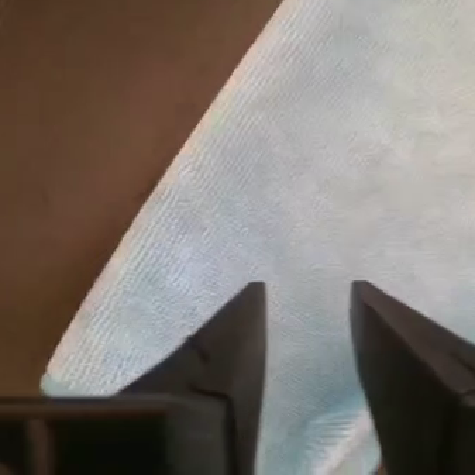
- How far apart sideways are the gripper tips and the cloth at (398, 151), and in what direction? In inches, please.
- 1.7 inches to the right.
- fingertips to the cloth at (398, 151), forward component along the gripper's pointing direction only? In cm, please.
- Approx. 8.8 centimeters.
